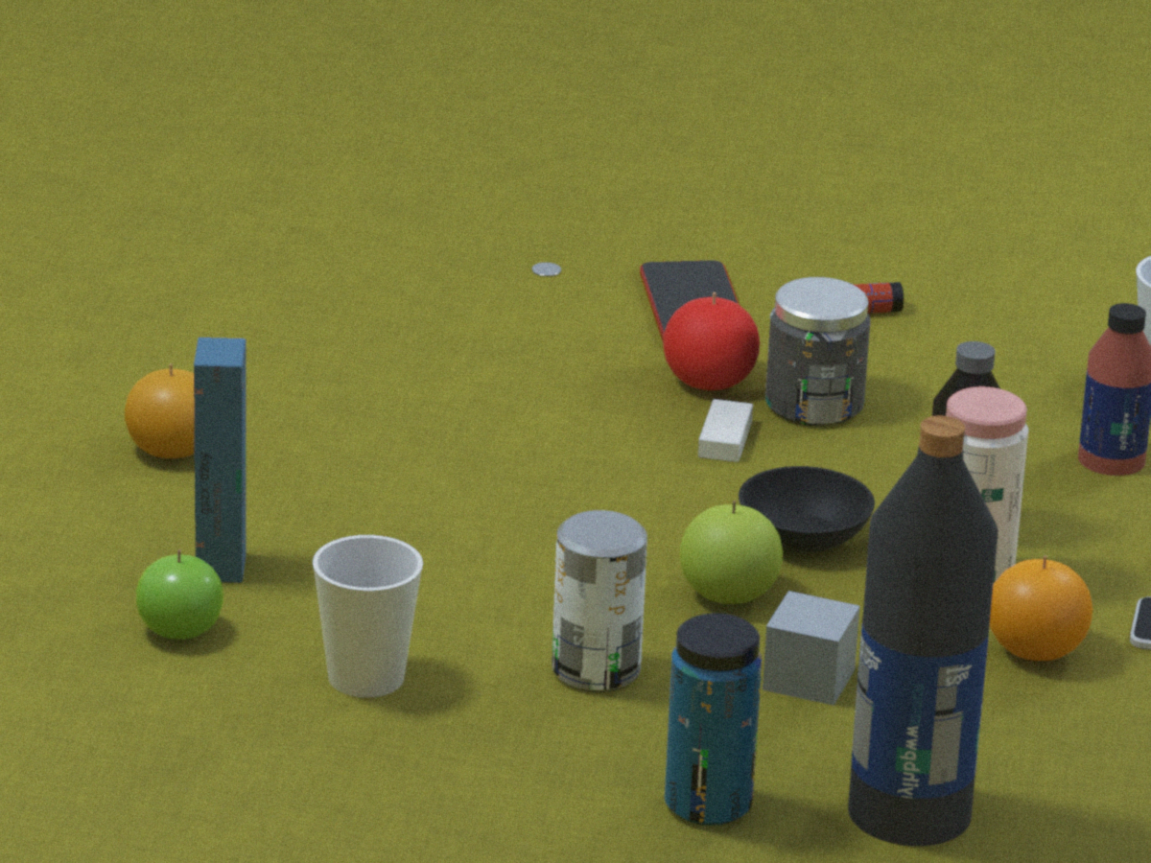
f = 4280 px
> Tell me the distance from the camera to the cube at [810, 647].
Maybe 3.14 meters.
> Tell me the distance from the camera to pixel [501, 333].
Maybe 3.68 meters.
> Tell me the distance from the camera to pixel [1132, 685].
Maybe 3.20 meters.
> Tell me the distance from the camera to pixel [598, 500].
Maybe 3.42 meters.
